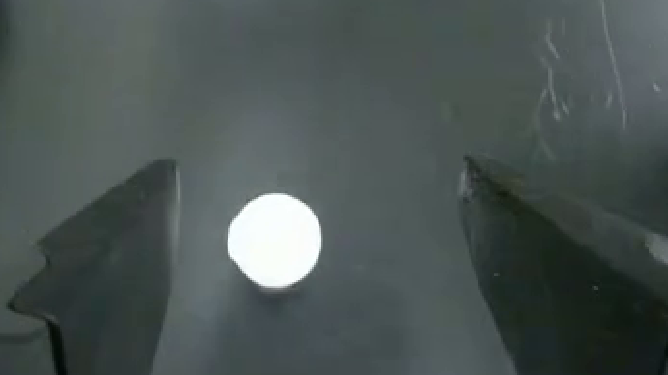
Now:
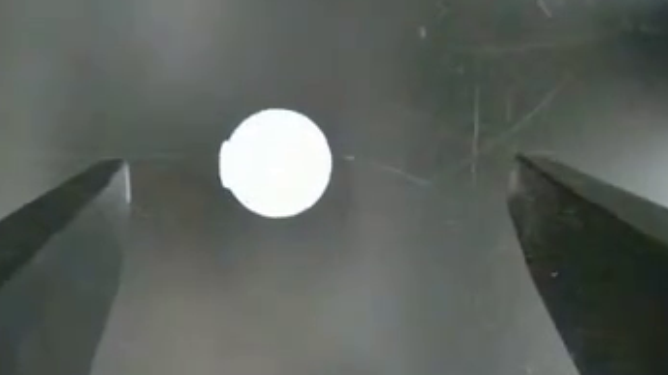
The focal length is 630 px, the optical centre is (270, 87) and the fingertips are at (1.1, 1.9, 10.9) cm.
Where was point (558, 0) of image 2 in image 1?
[558, 141]
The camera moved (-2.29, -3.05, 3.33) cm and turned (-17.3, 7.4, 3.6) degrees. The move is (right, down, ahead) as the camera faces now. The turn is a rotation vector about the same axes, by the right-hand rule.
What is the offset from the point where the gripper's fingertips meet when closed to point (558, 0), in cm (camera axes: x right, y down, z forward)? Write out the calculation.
Same point in image 1: (558, 141)
Lens distortion: small
With the camera's turn undone = (558, 141) rotated by (17.3, -7.4, -3.6) degrees = (466, -65)
Disparity in x = 466 - 558 = -92 px
Pixels from centre = 466 - 270 = 196 px
Depth = (focal length · move right - pixels from centre · move ahead) / disparity = (630 · (-2.29) - 196 · 3.33) / (-92) = (-1442.7 - 652.68) / (-92) = -2095.38 / (-92) = 22.8 cm
Right of the camera = (x - centre x) · depth / focal length = (558 - 270) · 22.8 / 630 = 10.4 cm
Down from the camera = (y - centre y) · depth / focal length = (0 - 87) · 22.8 / 630 = -3.1 cm
From the fingertips = (right, down, depth) - fingertips = (10.4, -3.1, 22.8) - (1.1, 1.9, 10.9) = (9.3, -5.0, 11.9) cm
Would the fingertips close on that exact spot? no
